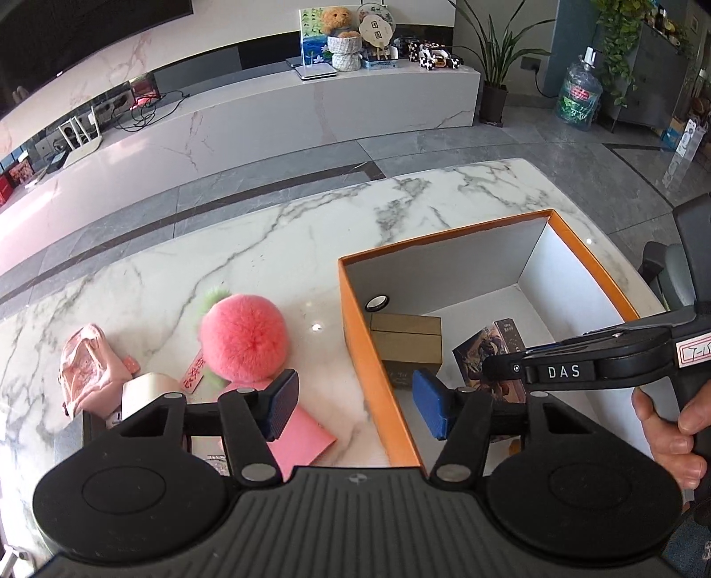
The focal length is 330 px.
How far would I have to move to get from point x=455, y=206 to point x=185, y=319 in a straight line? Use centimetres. 38.3 centimetres.
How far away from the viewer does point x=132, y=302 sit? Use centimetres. 35.9 centimetres.
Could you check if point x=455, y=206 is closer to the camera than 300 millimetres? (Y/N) N.
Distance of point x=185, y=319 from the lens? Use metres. 0.344 metres.
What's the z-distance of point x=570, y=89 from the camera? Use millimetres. 1433 millimetres.
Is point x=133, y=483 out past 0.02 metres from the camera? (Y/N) Y.
